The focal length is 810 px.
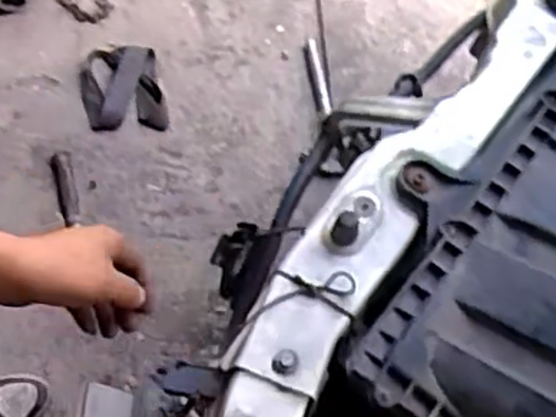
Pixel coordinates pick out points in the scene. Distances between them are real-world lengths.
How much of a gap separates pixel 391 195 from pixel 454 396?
0.615 ft

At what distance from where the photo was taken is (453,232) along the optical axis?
0.628 meters

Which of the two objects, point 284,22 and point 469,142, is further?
point 284,22

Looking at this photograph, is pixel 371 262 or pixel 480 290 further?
pixel 371 262

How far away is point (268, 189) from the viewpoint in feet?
5.314

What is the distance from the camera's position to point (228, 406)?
0.609 m

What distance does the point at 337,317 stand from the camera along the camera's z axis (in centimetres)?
64.6

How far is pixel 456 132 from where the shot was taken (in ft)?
2.379

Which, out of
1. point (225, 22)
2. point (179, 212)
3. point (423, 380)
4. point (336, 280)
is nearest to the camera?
point (423, 380)

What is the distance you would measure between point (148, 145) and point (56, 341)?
1.439 ft

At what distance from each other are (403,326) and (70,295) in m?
0.238

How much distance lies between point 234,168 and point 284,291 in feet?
3.302

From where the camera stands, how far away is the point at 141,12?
1.767 metres

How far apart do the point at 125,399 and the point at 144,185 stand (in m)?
0.912

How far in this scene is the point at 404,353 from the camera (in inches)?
22.88

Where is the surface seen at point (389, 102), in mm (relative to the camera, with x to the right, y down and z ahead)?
(118, -114, 892)

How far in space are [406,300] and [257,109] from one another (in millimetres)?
1151

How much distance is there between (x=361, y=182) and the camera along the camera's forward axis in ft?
2.266

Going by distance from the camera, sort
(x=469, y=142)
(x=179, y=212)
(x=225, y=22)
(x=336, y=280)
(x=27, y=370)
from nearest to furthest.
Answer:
1. (x=336, y=280)
2. (x=469, y=142)
3. (x=27, y=370)
4. (x=179, y=212)
5. (x=225, y=22)

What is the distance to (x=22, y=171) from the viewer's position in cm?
157.8

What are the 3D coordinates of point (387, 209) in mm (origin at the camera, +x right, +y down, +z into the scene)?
(90, 2, 684)

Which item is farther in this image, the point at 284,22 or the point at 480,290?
the point at 284,22

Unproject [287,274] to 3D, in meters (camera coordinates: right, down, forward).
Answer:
(0.007, 0.054, 0.657)
